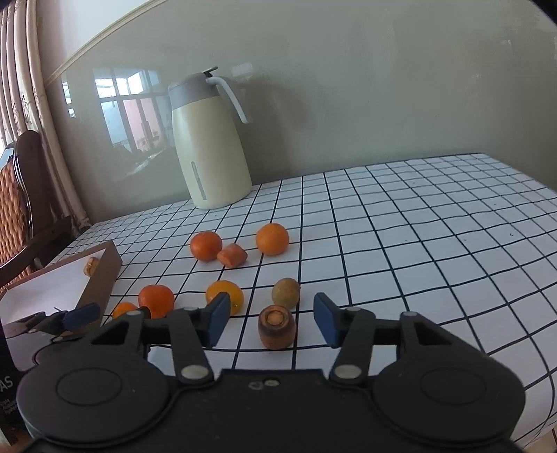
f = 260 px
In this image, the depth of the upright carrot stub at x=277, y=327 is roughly eighteen centimetres.
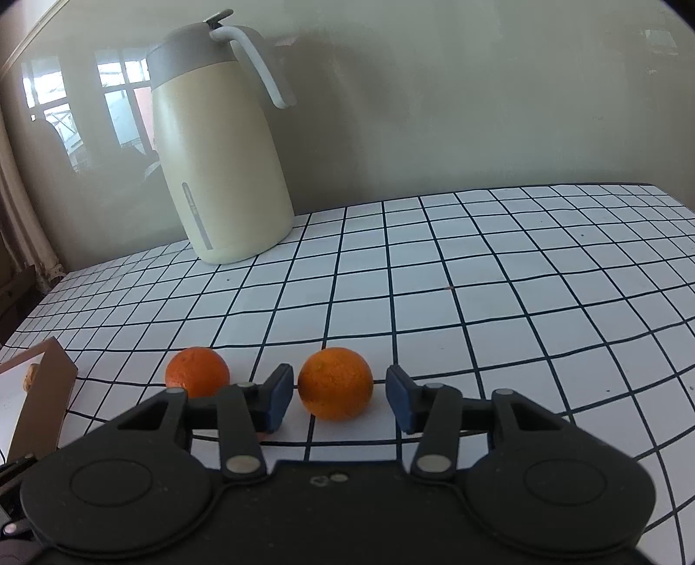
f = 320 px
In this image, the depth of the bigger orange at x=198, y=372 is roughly seventeen centimetres.
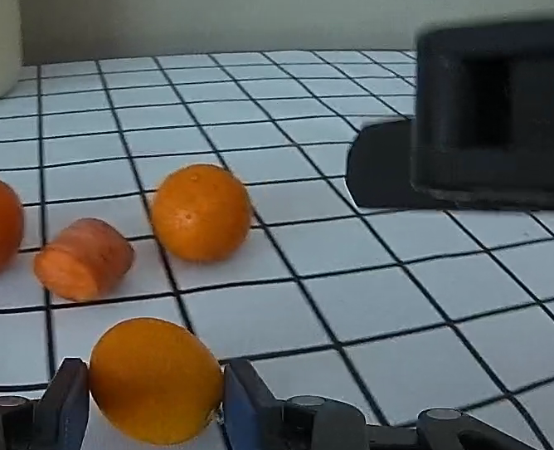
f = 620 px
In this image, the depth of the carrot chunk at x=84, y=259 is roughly twenty centimetres.
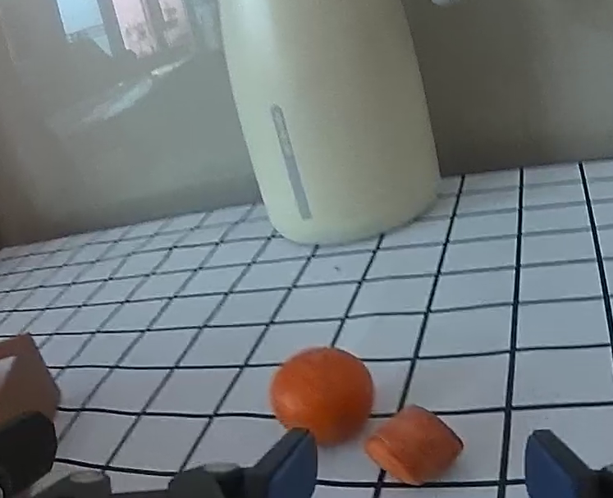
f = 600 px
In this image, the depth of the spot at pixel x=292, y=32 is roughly thirty-seven centimetres.
